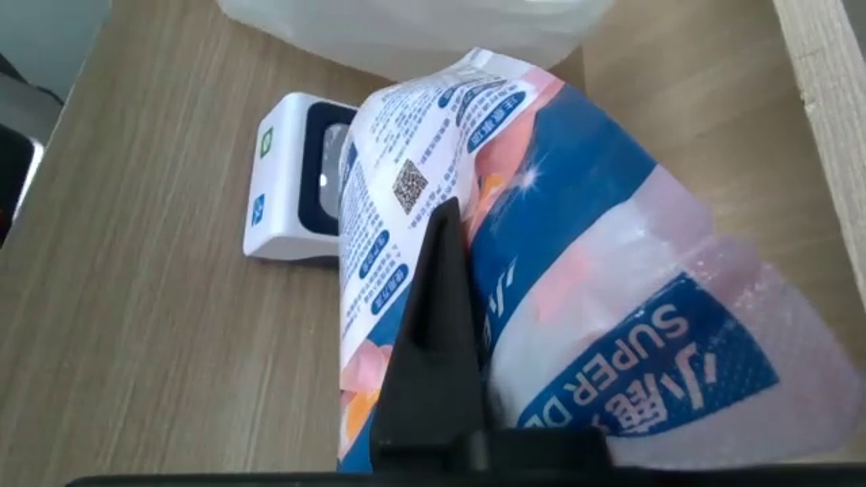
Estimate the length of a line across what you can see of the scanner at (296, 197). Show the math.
Real span ~ 9.7 cm
Endpoints: (288, 260), (310, 95)
Span in the image = sqrt((310 - 288)**2 + (260 - 95)**2) = 166 px
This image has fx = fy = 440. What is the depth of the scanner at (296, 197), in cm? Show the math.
Distance = focal length * real span / span in the image = 440 * 9.7 / 166 = 25.7 cm
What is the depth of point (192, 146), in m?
0.251
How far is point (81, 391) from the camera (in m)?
0.195
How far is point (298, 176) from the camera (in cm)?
24.6
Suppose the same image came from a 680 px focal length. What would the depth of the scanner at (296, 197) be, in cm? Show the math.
Distance = focal length * real span / span in the image = 680 * 9.7 / 166 = 39.7 cm
